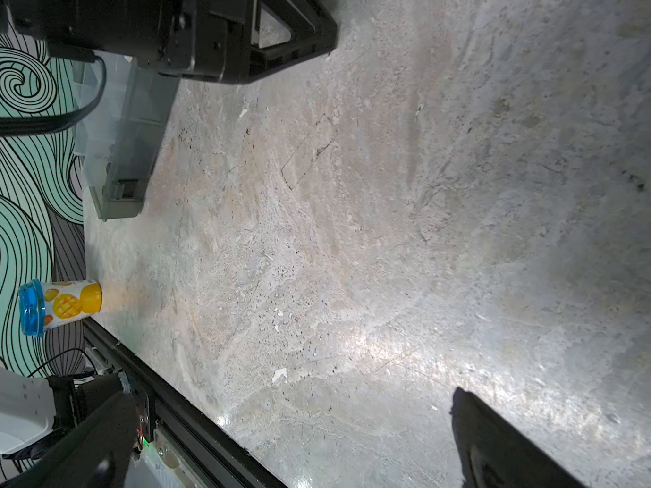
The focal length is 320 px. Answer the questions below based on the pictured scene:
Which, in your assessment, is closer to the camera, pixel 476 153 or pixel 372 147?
pixel 476 153

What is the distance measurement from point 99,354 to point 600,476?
726mm

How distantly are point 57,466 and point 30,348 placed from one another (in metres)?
0.811

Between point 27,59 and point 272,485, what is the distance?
858 millimetres

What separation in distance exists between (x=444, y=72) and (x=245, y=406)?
0.282m

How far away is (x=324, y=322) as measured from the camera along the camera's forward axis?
0.222 meters

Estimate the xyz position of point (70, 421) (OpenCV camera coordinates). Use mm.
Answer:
(-346, 224, 397)

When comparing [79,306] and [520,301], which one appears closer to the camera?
[520,301]

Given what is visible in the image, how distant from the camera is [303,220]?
226 mm

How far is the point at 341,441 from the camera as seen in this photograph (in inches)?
8.71

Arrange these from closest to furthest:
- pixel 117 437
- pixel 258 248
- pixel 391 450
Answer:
pixel 117 437 → pixel 391 450 → pixel 258 248

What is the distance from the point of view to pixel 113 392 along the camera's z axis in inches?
17.68

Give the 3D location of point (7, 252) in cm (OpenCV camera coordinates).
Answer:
(-65.4, 1.7, 57.4)

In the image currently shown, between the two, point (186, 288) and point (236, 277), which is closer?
point (236, 277)

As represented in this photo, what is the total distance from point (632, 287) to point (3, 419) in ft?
1.736

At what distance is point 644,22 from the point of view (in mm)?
122

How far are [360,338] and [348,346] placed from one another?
0.038ft

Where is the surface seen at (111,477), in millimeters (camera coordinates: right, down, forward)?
(-59, 59, 82)

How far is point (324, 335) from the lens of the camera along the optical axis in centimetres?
22.3

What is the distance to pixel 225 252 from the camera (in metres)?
0.292

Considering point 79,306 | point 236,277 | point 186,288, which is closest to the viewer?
point 236,277

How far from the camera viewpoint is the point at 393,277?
18.8cm

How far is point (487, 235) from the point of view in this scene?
0.517ft
